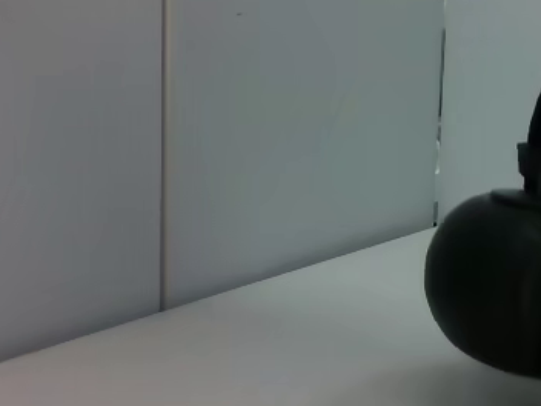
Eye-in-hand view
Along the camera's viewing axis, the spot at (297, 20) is 75.1 cm out.
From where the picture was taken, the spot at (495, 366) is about 44.0 cm away.
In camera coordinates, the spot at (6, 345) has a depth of 57.9 cm.
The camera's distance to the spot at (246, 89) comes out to 71.3 cm.
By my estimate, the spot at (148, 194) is 64.9 cm from the camera.
